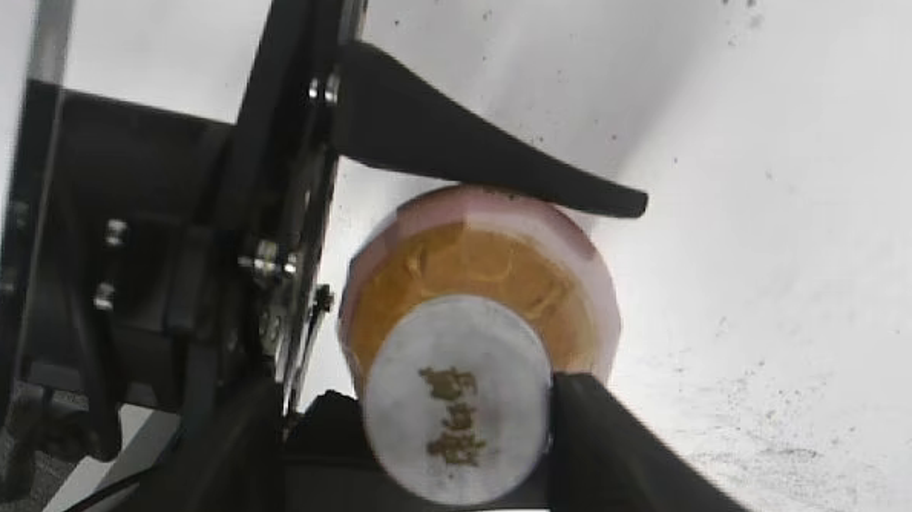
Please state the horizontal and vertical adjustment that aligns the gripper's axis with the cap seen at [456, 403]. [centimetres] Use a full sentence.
The gripper is lined up with the cap seen at [456, 403] once it moves 0.6 cm right and 1.0 cm up.
